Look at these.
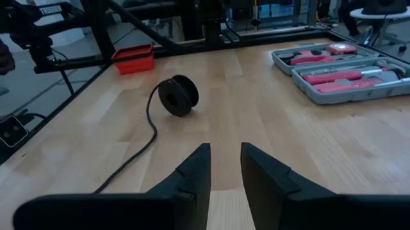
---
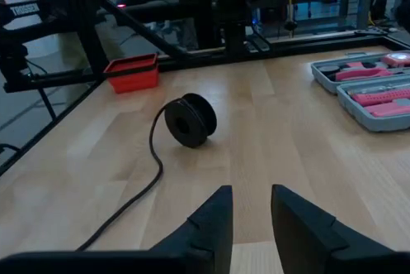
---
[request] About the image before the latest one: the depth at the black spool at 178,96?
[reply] The depth is 13.9 inches.
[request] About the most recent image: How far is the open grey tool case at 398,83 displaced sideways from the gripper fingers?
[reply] About 10.5 inches to the right.
